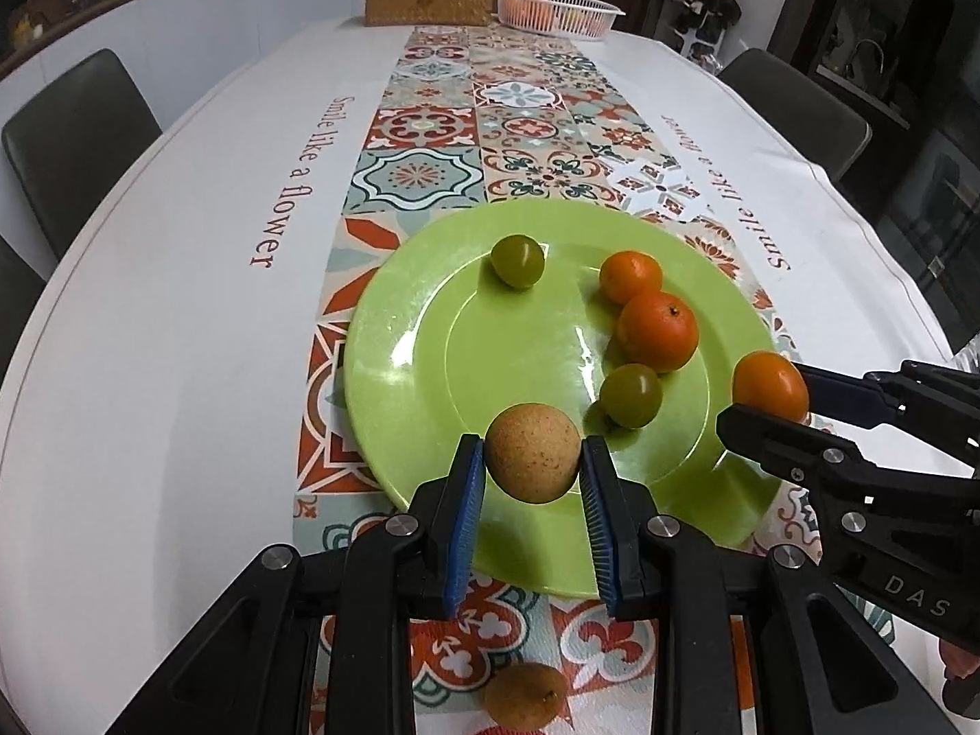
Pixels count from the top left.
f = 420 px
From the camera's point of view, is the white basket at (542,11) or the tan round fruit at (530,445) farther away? the white basket
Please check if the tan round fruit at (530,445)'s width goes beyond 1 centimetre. yes
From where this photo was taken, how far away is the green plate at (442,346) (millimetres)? 192 millimetres
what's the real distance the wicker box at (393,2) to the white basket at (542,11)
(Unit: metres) 0.287 metres
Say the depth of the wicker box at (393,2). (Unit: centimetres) 58.2 centimetres
